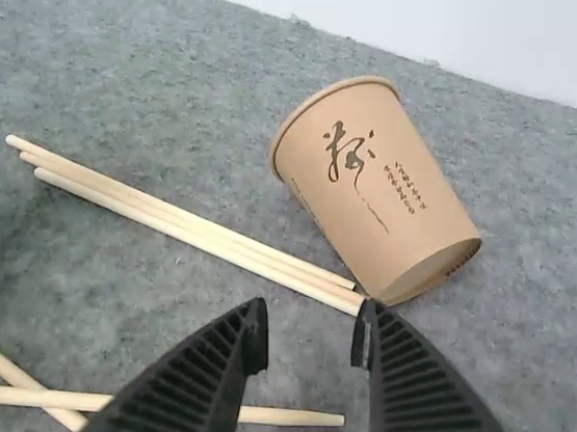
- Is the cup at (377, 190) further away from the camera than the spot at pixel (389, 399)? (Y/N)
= Y
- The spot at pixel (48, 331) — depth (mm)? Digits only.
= 191
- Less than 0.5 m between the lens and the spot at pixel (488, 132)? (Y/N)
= Y
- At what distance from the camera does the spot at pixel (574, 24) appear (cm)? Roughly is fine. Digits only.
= 35
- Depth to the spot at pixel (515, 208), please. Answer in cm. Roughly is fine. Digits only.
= 27
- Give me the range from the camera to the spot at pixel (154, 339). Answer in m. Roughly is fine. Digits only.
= 0.19
